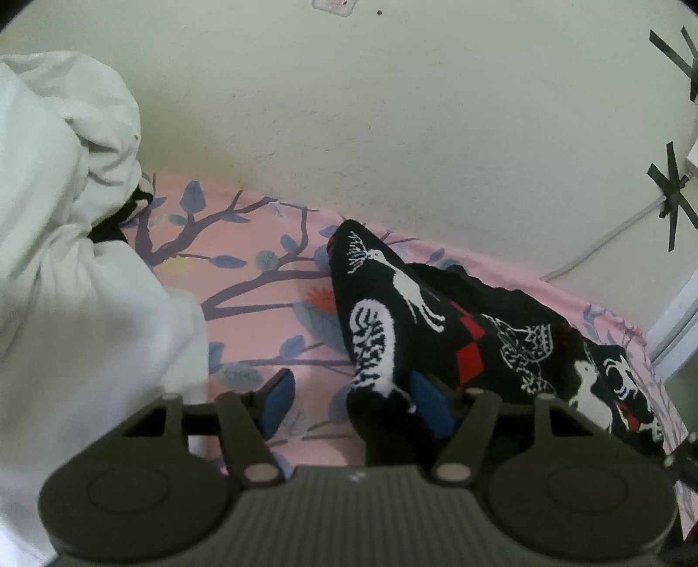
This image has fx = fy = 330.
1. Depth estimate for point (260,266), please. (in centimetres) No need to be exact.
23
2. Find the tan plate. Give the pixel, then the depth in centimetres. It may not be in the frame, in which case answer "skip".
skip
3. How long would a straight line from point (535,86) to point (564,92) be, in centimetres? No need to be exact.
4
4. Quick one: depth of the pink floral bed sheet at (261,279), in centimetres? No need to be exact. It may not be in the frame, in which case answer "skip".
22
